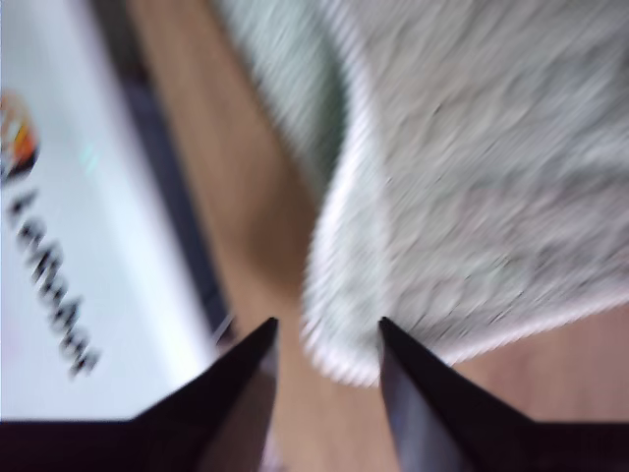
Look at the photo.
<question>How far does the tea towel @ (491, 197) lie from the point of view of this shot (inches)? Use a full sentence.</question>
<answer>Relative to the camera, the tea towel @ (491, 197) sits at a depth of 8.9 inches.</answer>
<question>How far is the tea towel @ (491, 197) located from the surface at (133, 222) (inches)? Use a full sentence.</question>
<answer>The surface at (133, 222) lies at a distance from the tea towel @ (491, 197) of about 7.9 inches.</answer>
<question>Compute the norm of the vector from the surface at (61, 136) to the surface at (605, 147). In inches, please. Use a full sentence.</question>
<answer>A string stretched from the surface at (61, 136) to the surface at (605, 147) would measure 11.4 inches.</answer>
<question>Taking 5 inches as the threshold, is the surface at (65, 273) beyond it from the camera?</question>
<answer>Yes</answer>
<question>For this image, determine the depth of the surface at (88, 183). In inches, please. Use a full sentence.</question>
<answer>The depth at the surface at (88, 183) is 10.2 inches.</answer>
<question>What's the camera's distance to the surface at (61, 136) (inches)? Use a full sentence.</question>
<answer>The camera's distance to the surface at (61, 136) comes out to 10.1 inches.</answer>
